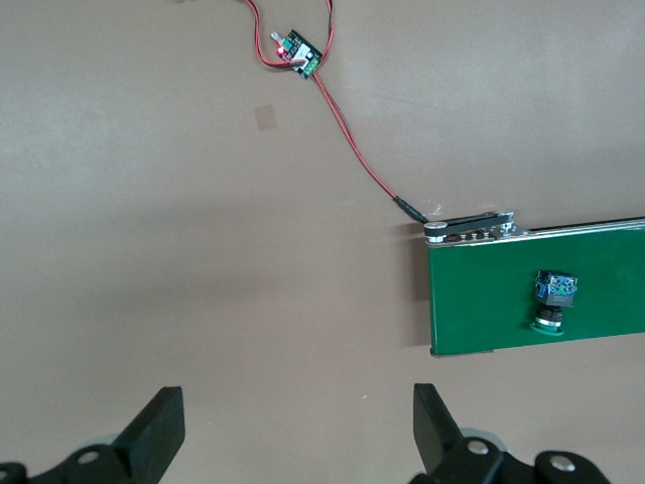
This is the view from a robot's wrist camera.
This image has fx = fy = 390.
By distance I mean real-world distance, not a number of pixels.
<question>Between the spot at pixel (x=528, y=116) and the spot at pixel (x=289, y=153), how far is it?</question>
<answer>31.7 centimeters.</answer>
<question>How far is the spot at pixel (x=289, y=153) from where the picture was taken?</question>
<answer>51.5 centimeters.</answer>
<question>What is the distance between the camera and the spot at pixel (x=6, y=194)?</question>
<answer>52.0 centimeters.</answer>
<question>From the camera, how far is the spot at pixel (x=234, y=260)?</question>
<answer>55.0 centimeters.</answer>
